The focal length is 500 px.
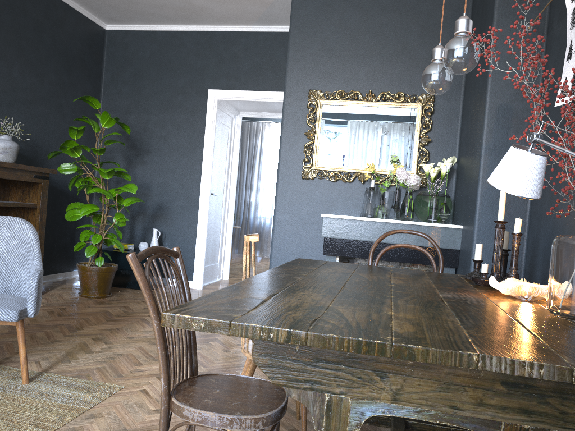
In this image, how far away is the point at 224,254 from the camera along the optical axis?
659cm

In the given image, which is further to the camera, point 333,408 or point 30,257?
point 30,257

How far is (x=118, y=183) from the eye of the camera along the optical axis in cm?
592

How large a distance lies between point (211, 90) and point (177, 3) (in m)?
0.95

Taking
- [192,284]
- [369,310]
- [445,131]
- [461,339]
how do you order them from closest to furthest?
[461,339]
[369,310]
[445,131]
[192,284]

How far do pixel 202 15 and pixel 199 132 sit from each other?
1.25m

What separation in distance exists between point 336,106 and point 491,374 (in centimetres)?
341

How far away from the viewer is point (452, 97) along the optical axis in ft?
13.3

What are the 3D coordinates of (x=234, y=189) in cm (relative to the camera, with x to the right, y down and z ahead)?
(-70, -44, 660)

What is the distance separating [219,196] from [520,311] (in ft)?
16.6

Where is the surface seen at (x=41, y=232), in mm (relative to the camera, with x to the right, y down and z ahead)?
(-2233, 83, 4525)

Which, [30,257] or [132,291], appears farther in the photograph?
[132,291]

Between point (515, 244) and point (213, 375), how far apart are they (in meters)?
1.32

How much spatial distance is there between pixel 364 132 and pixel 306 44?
93 centimetres

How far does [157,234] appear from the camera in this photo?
19.1 feet

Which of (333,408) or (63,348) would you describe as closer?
(333,408)

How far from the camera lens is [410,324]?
1.15 meters

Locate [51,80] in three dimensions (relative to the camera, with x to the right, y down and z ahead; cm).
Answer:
(-241, -146, 509)

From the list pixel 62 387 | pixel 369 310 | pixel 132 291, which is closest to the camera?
pixel 369 310

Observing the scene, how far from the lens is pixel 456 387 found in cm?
110

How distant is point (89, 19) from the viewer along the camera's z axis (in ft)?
18.4

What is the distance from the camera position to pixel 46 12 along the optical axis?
493 centimetres

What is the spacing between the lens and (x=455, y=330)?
1125mm
